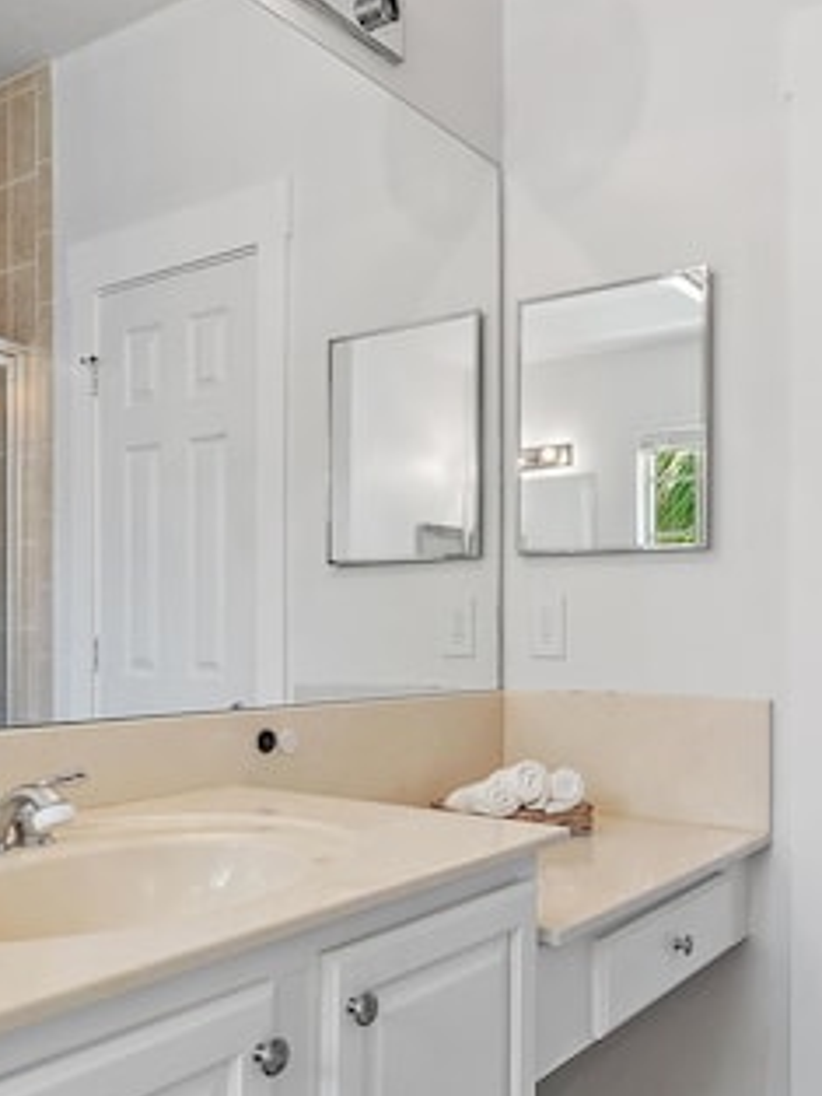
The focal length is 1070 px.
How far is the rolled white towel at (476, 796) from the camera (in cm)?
181.0
